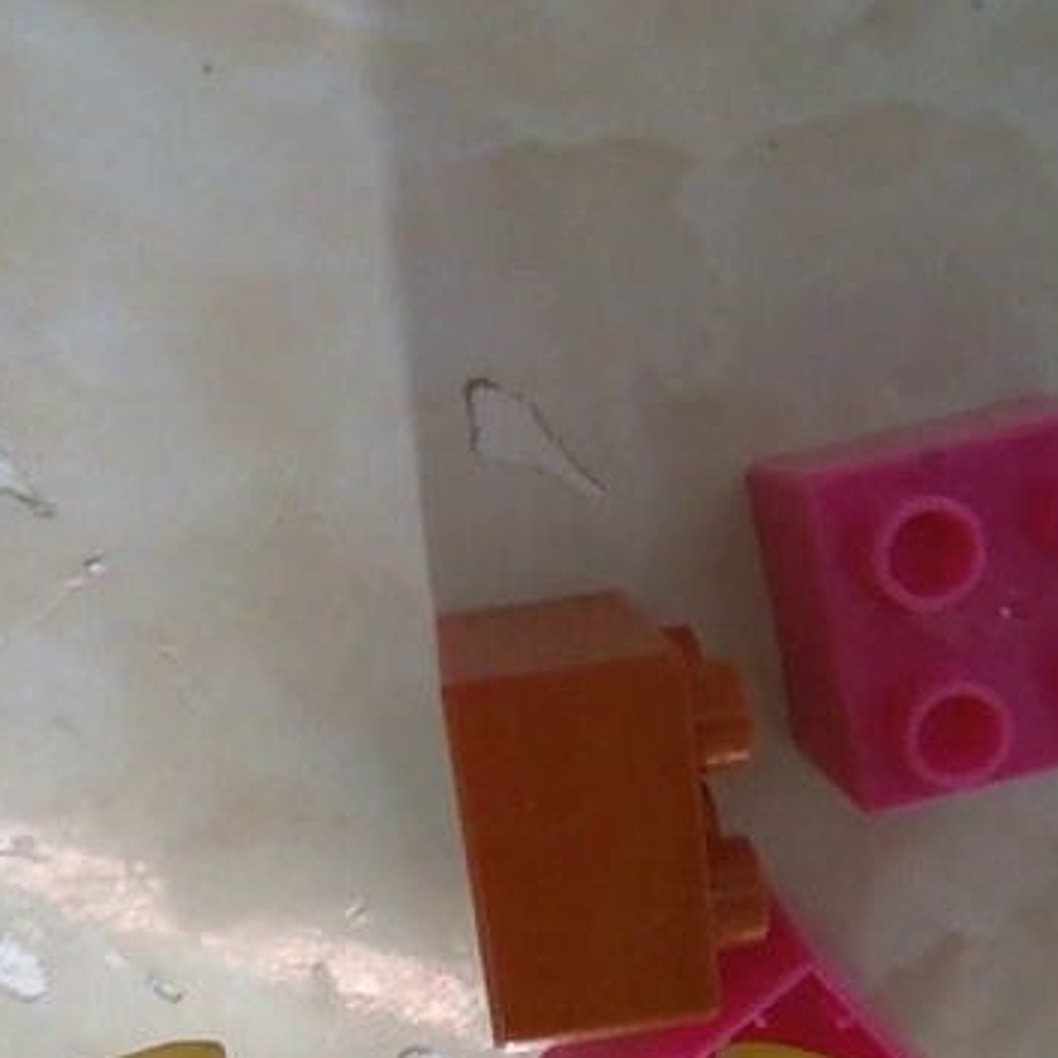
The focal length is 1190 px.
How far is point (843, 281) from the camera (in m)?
0.116
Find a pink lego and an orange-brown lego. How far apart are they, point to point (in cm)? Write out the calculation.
Pink lego: pixel (969, 569), depth ≈ 9.7 cm
Orange-brown lego: pixel (590, 716), depth ≈ 9.2 cm
Gap across the image ≈ 3.4 cm
Depth gap = 9.7 - 9.2 = 0.5 cm
Distance = sqrt(gap across the image^2 + depth gap^2) = sqrt(3.4^2 + 0.5^2) = 3.4 cm
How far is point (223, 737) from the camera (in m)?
0.123
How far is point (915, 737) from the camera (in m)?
0.101
